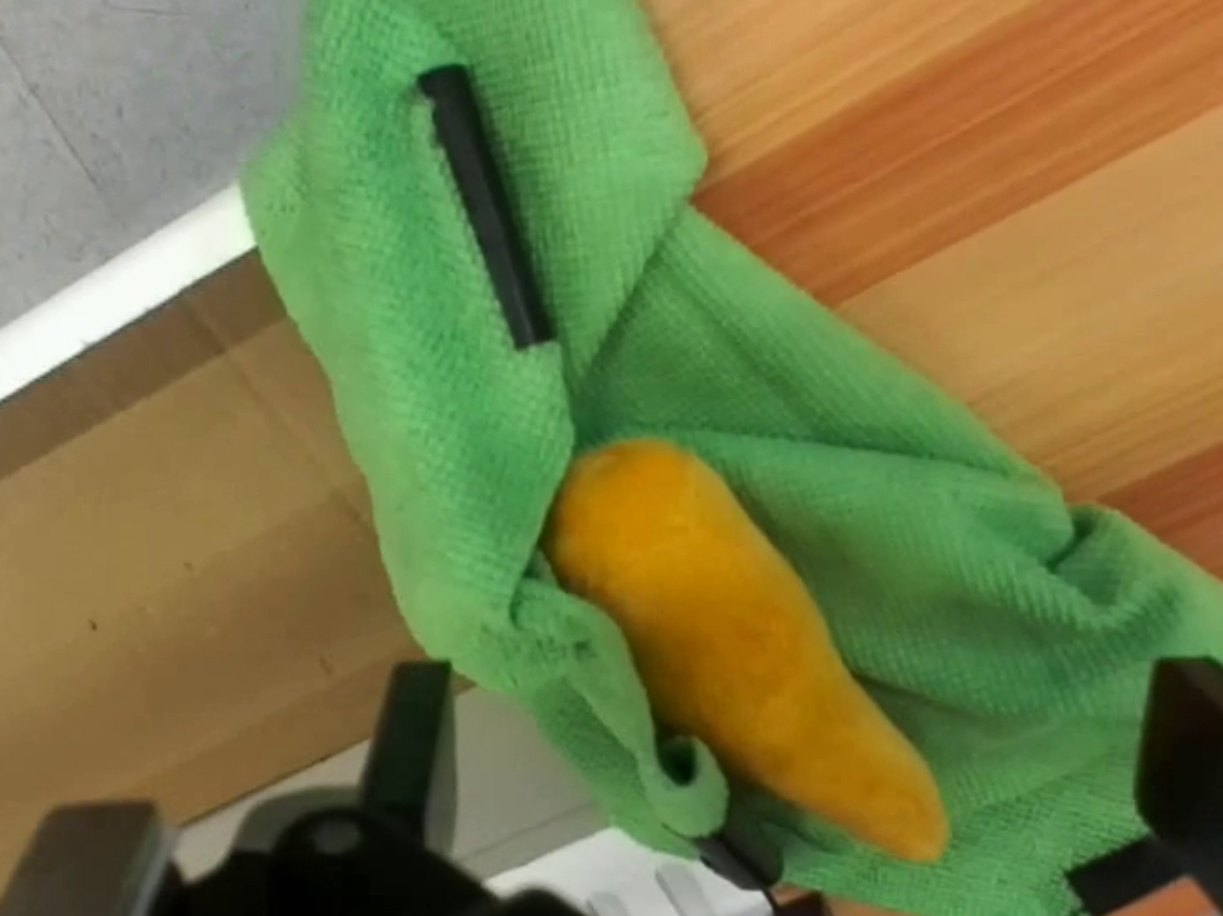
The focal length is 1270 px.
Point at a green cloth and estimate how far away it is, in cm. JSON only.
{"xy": [1003, 601], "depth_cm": 24.9}
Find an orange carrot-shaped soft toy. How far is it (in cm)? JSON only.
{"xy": [656, 549], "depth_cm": 22.2}
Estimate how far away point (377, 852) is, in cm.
11.1
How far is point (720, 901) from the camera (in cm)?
29.9
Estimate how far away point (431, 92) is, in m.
0.221
